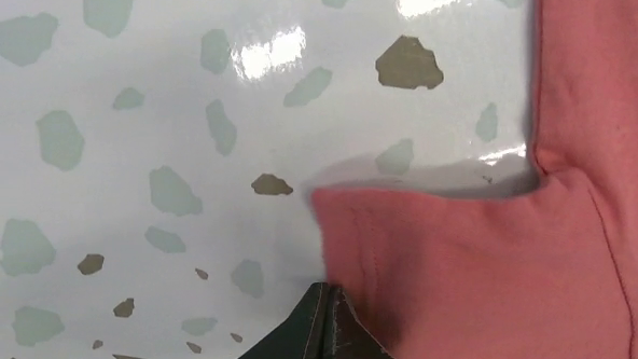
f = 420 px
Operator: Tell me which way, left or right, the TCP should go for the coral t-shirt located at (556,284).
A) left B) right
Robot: B
